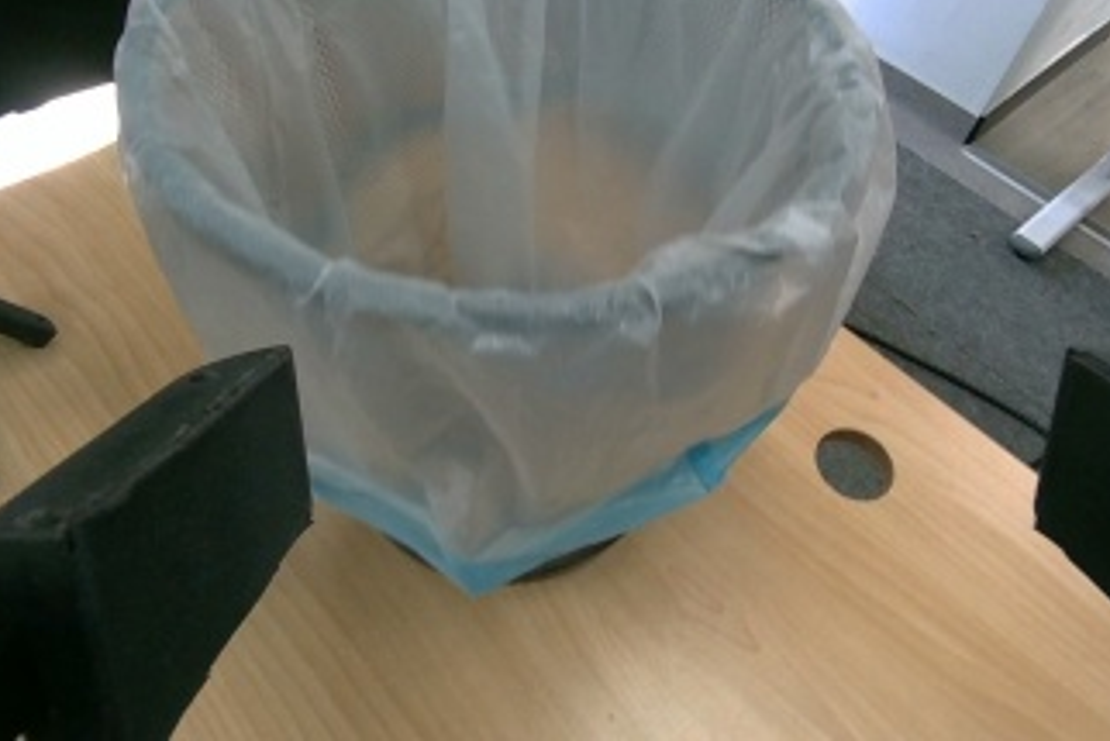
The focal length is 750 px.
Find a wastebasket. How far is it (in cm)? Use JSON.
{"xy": [508, 136], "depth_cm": 35.6}
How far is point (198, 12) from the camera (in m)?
0.25
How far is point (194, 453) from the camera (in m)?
0.07
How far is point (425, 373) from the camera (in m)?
0.19
